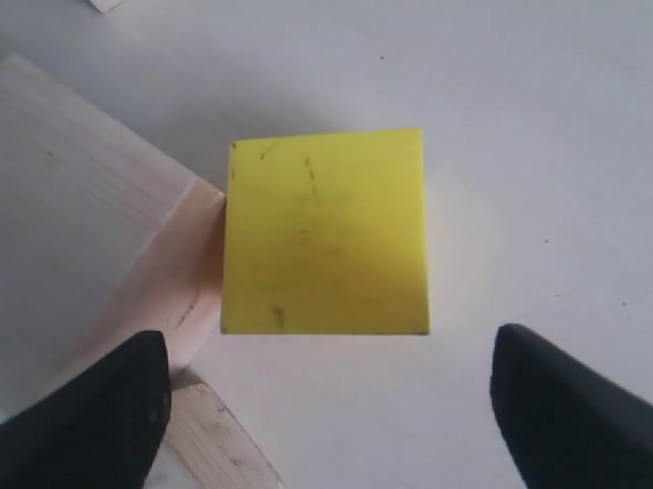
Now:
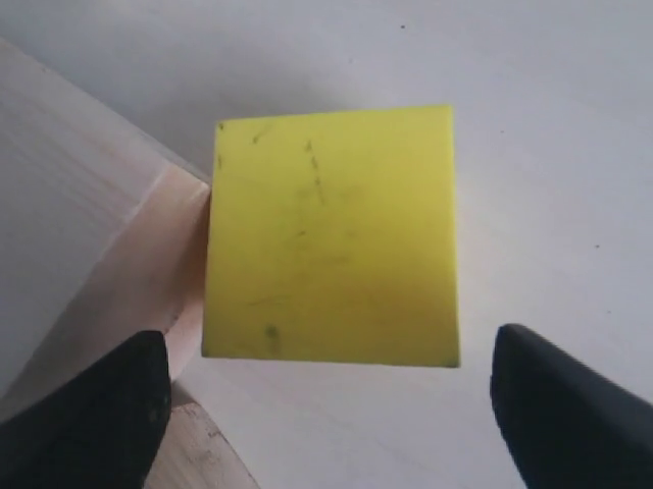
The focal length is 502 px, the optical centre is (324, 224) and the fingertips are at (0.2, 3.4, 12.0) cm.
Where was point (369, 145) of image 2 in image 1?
[356, 158]
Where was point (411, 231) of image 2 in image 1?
[390, 225]
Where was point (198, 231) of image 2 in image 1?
[215, 231]
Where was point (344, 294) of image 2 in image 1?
[338, 277]
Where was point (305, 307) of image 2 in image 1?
[307, 288]
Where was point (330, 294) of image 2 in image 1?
[326, 277]
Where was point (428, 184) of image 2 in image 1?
[402, 189]
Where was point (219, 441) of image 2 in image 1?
[227, 415]
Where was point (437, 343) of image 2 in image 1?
[411, 316]
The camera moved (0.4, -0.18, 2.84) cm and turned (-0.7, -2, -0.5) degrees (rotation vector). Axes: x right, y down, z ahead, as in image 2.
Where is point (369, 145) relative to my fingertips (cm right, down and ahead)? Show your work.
Match in image 1: (356, 158)
Lens distortion: small
Corrected for the turn = (356, 158) rotated by (0.7, 2, 0.5) degrees = (374, 152)
Disparity in y = 152 - 145 = 7 px, too small to triangulate
Depth by eye ≈ 11.9 cm
Right of the camera = (x - centre x) · depth / focal length = (369 - 324) · 11.9 / 502 = 1.1 cm
Down from the camera = (y - centre y) · depth / focal length = (145 - 224) · 11.9 / 502 = -1.9 cm
Offset = (right, down, depth) - fingertips = (1.1, -1.9, 11.9) - (0.2, 3.4, 12.0) = (0.9, -5.3, -0.1) cm
Would closing now pinch that exact spot? no
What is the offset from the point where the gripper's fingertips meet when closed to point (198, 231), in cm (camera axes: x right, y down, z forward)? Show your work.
Match in image 1: (215, 231)
Lens distortion: small
Corrected for the turn = (215, 231) rotated by (0.7, 2, 0.5) degrees = (233, 224)
Disparity in x = 233 - 198 = 35 px
Pixels from centre = 233 - 324 = -91 px
Depth = (focal length · move right - pixels from centre · move ahead) / disparity = (502 · 0.4 - (-91) · 2.84) / 35 = (200.8 - (-258.44)) / 35 = 459.24 / 35 = 13.1 cm
Right of the camera = (x - centre x) · depth / focal length = (198 - 324) · 13.1 / 502 = -3.3 cm
Down from the camera = (y - centre y) · depth / focal length = (231 - 224) · 13.1 / 502 = 0.2 cm
Offset = (right, down, depth) - fingertips = (-3.3, 0.2, 13.1) - (0.2, 3.4, 12.0) = (-3.5, -3.2, 1.1) cm
Would closing now pinch that exact spot? no
